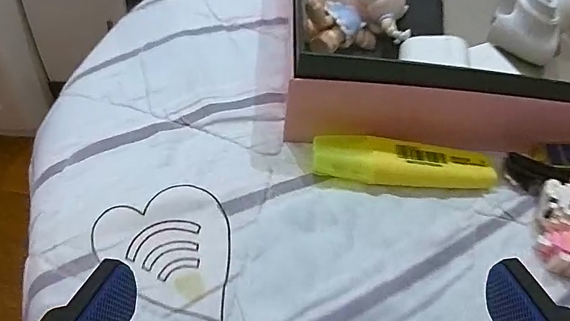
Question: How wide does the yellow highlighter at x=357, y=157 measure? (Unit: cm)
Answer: 2.4cm.

